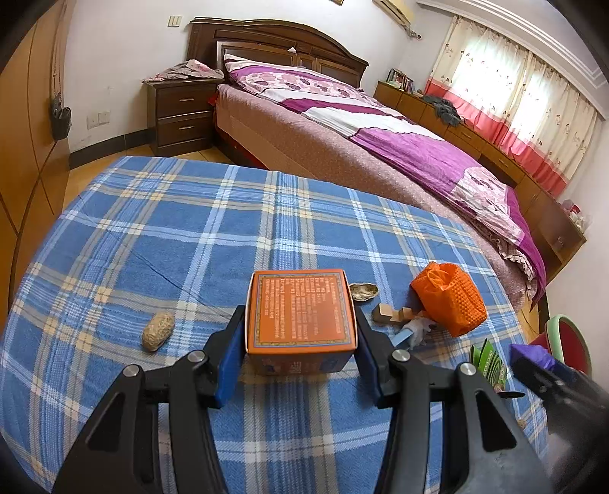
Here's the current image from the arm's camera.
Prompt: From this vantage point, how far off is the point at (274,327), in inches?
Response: 4

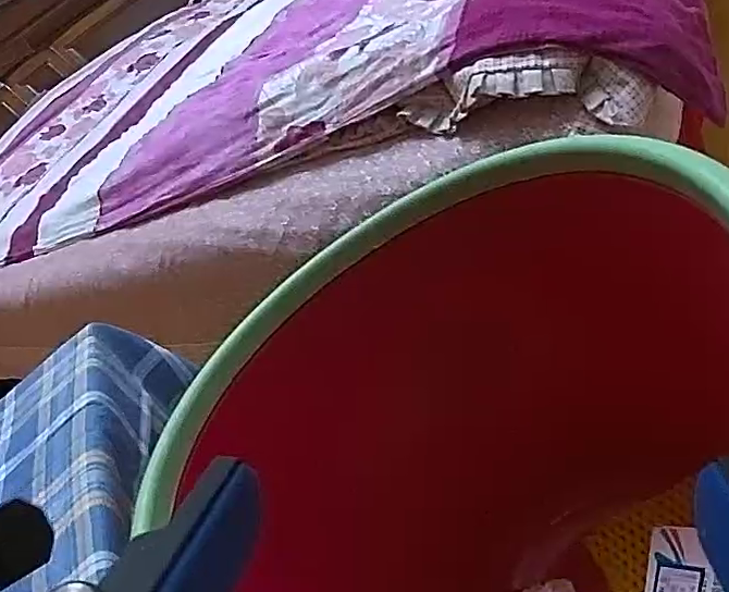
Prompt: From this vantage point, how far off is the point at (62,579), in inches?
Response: 11

